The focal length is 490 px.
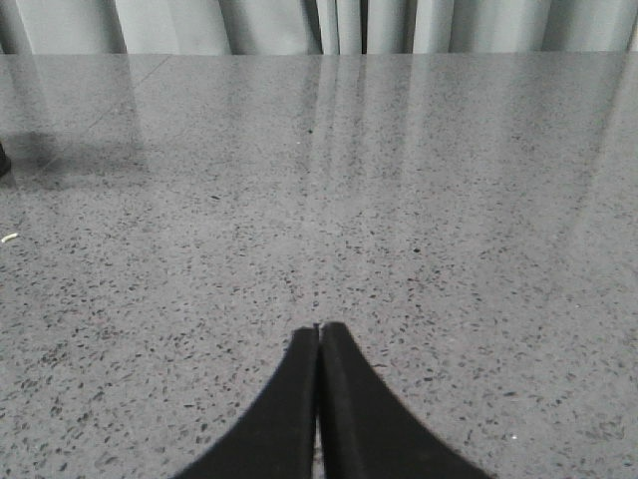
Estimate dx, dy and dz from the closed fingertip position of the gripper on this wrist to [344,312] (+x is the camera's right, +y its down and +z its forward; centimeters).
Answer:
(0.9, 0.5, 9.6)

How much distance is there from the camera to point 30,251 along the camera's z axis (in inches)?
9.97

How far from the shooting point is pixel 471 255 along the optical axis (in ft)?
0.81

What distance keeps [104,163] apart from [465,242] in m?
0.25

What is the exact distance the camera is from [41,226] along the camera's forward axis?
0.27m

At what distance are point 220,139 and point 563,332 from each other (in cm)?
27.5

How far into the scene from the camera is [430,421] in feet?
0.55

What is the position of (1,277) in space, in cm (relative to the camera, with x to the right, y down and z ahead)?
(-15.3, 2.3, 23.5)

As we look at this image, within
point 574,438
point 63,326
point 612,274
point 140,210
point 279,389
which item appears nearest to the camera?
point 279,389

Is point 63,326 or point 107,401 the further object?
point 63,326

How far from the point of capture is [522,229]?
268 millimetres

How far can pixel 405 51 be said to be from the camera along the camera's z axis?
63.0 centimetres

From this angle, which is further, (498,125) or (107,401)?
(498,125)

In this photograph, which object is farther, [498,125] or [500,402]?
[498,125]

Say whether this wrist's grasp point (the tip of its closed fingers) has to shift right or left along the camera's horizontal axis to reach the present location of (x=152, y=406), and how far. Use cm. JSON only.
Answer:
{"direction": "left", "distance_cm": 6.1}

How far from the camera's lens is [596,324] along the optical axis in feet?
0.68

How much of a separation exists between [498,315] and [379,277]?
0.06 m

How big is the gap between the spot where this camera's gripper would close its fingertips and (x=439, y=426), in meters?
0.07

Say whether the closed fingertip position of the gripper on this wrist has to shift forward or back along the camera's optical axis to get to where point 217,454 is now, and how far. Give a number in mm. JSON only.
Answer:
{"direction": "back", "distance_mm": 51}

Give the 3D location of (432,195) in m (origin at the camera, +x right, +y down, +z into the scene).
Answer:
(0.067, -0.021, 0.300)

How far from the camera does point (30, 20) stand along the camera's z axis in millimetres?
609

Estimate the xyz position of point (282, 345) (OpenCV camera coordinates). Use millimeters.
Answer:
(-16, 47, 197)

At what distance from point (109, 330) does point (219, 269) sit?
0.06 m

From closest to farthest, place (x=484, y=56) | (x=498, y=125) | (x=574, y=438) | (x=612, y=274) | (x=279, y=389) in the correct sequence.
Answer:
(x=279, y=389) < (x=574, y=438) < (x=612, y=274) < (x=498, y=125) < (x=484, y=56)

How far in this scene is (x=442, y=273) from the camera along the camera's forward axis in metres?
0.23

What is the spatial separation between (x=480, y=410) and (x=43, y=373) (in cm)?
16.2

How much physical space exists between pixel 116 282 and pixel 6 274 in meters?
0.06
